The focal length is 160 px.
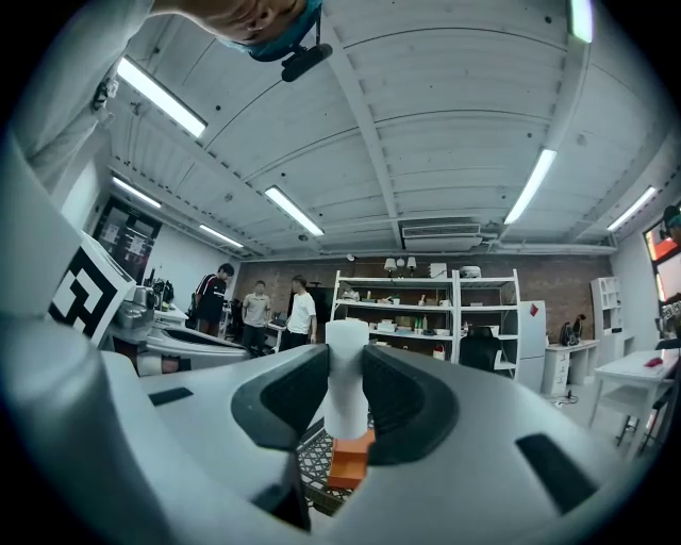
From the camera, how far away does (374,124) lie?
46.82 inches

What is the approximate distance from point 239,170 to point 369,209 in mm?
2048

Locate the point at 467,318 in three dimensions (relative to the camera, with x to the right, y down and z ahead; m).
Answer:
(2.037, 0.856, 2.226)

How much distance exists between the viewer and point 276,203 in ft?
8.508

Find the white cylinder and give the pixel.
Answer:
(346, 373)

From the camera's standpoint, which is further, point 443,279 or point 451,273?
point 451,273

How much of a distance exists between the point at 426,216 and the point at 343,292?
1.927 meters

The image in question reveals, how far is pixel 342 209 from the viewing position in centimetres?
255.8

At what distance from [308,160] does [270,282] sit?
3.685 metres

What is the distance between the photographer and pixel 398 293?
2915 mm

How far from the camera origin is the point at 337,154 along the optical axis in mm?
1604

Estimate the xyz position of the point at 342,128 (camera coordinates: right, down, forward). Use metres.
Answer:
(-0.032, -1.372, 1.286)

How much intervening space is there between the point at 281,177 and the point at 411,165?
67.08 inches

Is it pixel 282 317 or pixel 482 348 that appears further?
pixel 282 317

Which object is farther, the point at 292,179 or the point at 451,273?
the point at 451,273

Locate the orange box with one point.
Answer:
(348, 460)

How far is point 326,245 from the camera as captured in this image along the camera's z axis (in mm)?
3947

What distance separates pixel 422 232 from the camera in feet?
7.869

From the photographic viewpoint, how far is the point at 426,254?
283.6 cm
